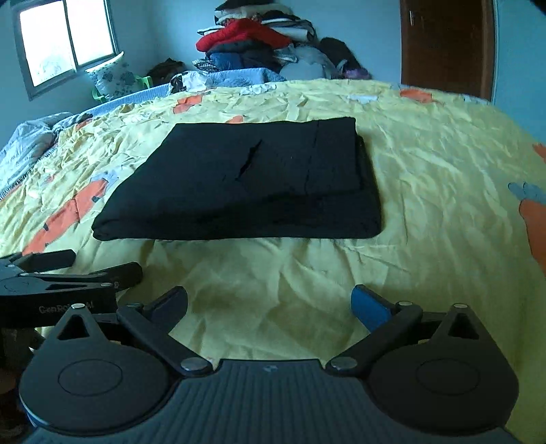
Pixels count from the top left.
How far is the flowered pillow at [113, 77] from the spot at pixel [428, 288]? about 260.4 centimeters
At what distance from the camera does the flowered pillow at [113, 77] appear? about 168.0 centimeters
How far does the camera sit from the spot at pixel [130, 180]? about 26.4 centimeters
Is the spot at pixel [69, 121] located more distant from the camera compared to the spot at pixel [138, 257]? Answer yes or no. yes
How far off is the spot at pixel [428, 288] from whoever took this picture? about 14.1 centimeters
If you measured from the camera, would the spot at pixel [198, 14] or the spot at pixel [340, 81] be closer? the spot at pixel [340, 81]
Let me know whether the spot at pixel [214, 247] is farther from the camera than 40 centimeters. Answer yes or no. no
Taking depth into account, what's the distance between the spot at pixel [214, 247] and the spot at pixel [198, 14]? about 293.3 centimeters
